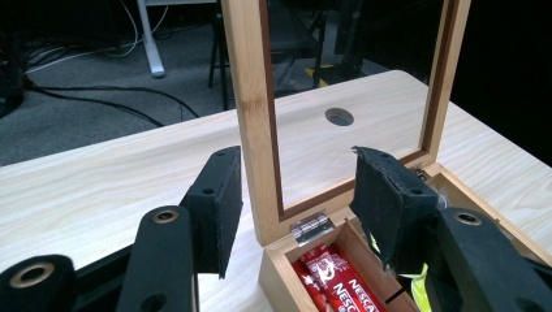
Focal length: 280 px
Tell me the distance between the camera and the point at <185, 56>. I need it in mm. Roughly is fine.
~1800 millimeters.
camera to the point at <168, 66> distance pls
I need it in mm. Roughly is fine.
~1690 millimeters.
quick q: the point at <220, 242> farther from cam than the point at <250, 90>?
No.
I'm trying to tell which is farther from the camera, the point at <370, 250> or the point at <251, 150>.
The point at <370, 250>.
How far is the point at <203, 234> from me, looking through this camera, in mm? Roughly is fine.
~75 millimeters.
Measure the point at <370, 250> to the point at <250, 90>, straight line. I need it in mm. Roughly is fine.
~166 millimeters.
